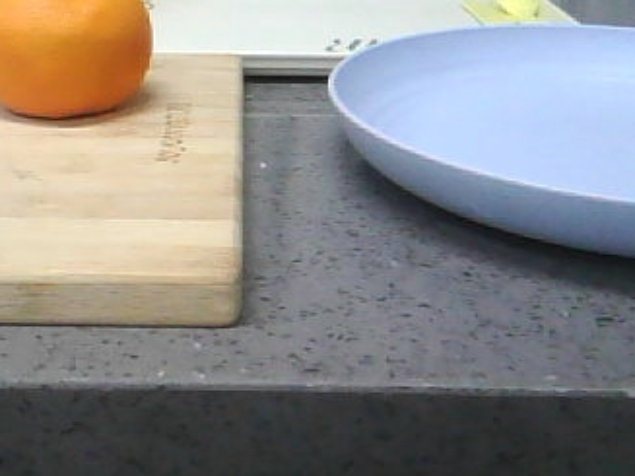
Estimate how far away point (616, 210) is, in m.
0.27
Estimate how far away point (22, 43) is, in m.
0.36
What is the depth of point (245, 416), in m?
0.25
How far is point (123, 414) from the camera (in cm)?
24.8
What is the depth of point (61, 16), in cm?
35.7
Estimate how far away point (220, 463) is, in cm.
25.3
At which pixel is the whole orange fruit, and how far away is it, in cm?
(49, 39), 35.6 cm
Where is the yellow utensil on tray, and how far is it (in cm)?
(507, 8), 60.4 cm
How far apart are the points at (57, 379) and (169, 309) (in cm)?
3.8
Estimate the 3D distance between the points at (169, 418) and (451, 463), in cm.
7.5
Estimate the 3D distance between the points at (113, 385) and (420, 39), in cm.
26.9
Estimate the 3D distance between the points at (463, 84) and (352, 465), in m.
0.25
